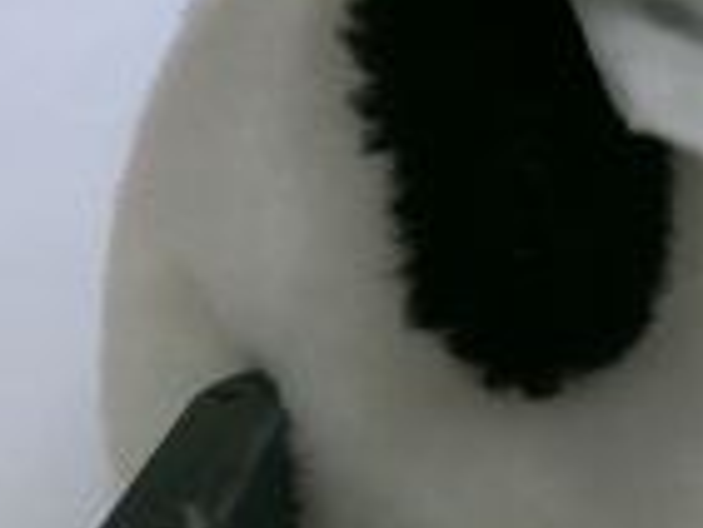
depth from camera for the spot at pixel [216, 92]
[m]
0.100m
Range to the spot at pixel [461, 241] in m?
0.086m
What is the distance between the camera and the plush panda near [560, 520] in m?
0.087m
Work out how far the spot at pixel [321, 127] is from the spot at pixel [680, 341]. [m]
0.034m
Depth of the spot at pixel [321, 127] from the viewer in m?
0.092m
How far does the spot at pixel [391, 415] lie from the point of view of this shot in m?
0.092m
